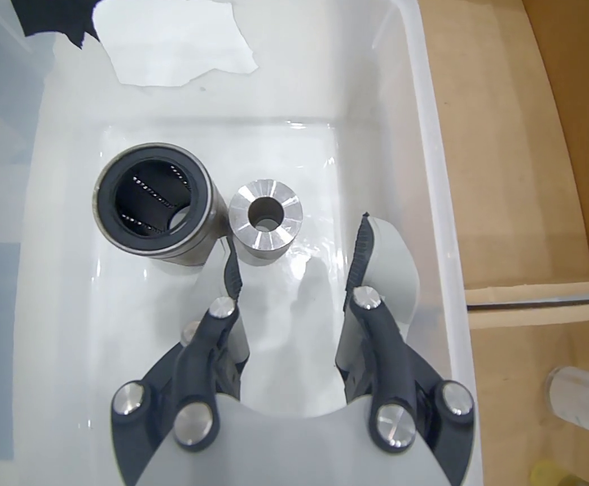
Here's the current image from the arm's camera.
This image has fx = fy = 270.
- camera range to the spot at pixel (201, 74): 0.156m
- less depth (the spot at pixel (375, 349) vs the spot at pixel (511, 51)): the spot at pixel (375, 349)
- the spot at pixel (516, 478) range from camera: 0.174m
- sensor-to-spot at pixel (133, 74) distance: 0.153m
